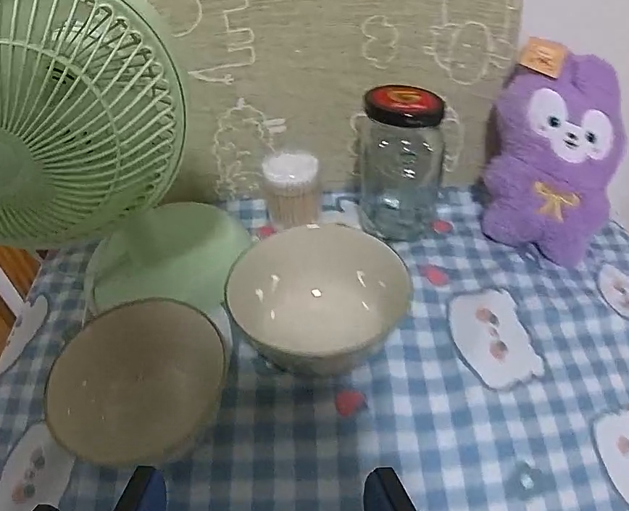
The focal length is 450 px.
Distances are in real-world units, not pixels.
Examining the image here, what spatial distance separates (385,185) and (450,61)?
0.524ft

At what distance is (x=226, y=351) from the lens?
0.26 m

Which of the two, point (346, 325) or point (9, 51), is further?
point (346, 325)

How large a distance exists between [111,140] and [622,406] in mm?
412

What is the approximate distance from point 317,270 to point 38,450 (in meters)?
0.27

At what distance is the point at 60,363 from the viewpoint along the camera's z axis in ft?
0.86

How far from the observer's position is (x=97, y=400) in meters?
0.27

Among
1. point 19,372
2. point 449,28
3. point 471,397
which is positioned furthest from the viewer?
point 449,28

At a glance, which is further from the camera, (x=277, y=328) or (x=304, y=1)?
(x=304, y=1)

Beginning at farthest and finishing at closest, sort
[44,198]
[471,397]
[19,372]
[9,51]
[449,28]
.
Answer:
[449,28], [19,372], [471,397], [44,198], [9,51]

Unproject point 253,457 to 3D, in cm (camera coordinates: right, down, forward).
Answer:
(-4.0, 13.6, 27.7)

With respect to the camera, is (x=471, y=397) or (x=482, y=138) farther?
(x=482, y=138)

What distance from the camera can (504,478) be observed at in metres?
0.26

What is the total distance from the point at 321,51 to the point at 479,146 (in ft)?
0.66

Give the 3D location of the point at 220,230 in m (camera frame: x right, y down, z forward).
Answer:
(-0.090, -0.026, 0.431)

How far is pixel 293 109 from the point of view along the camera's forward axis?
0.44 m

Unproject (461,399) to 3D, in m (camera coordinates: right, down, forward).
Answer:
(0.111, 0.100, 0.306)

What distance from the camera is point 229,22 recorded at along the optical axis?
376 mm

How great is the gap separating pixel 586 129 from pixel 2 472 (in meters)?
0.59

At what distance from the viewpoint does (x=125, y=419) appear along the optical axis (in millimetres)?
267

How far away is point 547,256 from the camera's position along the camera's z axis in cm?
42.0

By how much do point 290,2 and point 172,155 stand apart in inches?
8.58

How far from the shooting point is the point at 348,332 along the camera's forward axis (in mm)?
328
